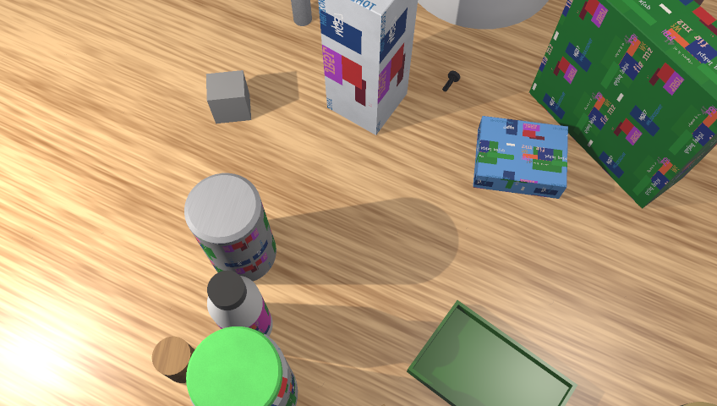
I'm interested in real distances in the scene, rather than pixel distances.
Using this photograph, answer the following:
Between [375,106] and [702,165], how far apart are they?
1.185 ft

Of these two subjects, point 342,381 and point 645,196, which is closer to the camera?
point 342,381

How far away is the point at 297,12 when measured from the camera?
77.1 centimetres

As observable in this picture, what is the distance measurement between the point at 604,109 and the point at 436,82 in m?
0.19

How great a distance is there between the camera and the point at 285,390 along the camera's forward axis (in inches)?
20.51

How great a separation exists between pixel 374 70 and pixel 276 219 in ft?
0.61

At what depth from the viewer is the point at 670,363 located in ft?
2.06

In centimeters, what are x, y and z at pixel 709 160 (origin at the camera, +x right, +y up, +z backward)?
(38.2, 4.6, -71.8)

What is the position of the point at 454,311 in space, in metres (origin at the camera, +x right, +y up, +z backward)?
(0.094, -0.107, -0.647)

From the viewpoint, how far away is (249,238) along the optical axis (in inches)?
22.39

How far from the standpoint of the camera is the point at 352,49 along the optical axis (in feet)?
2.02

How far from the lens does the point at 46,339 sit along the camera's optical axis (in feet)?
2.10

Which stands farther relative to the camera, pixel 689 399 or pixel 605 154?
pixel 605 154

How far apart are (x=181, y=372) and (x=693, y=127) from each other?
49.5 cm

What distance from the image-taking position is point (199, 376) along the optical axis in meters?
0.51

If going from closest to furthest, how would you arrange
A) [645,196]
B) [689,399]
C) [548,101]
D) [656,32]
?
[656,32] → [689,399] → [645,196] → [548,101]

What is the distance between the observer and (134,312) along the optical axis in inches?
25.60
